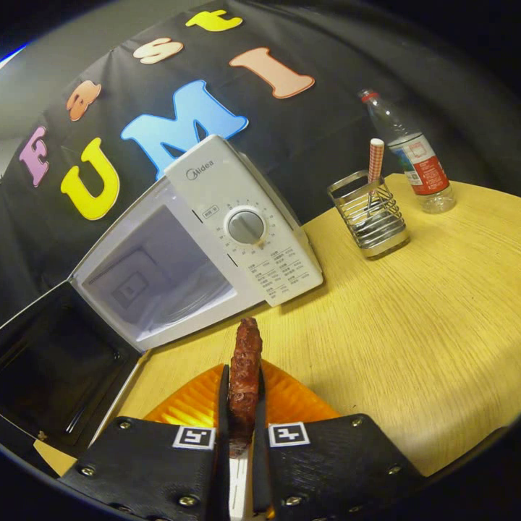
When you look at this picture and think about how far things are from the camera, which would you say is nearer, the bottle at (406, 142) or the microwave at (142, 290)?
A. the bottle B. the microwave
A. the bottle
How far away from the viewer does the food at (242, 436) sit?
A. 1.4 centimetres B. 2.5 centimetres C. 4.5 centimetres D. 8.0 centimetres
D. 8.0 centimetres
Test: the round dial at (245, 223) width greater than 7.4 centimetres?
A. Yes B. No
B. No
distance from camera to the round dial at (245, 223)?
A. 13.0 centimetres B. 24.6 centimetres
B. 24.6 centimetres
